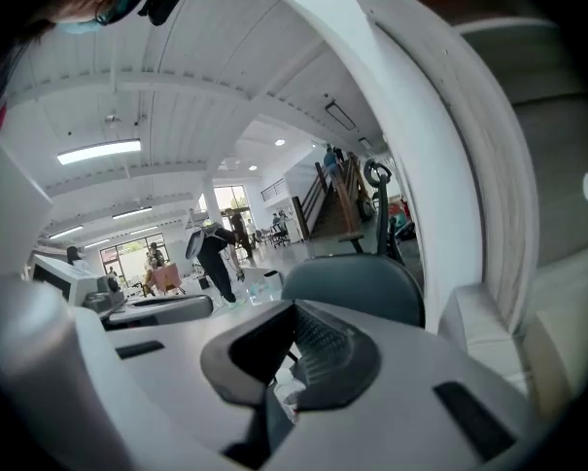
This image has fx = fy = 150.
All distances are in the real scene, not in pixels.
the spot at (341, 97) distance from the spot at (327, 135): 1.1 m
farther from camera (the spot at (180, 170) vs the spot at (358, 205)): the spot at (358, 205)
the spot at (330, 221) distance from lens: 3.9 m
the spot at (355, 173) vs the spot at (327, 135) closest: the spot at (327, 135)
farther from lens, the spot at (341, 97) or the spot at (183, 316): the spot at (341, 97)
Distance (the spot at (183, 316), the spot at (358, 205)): 4.4 m
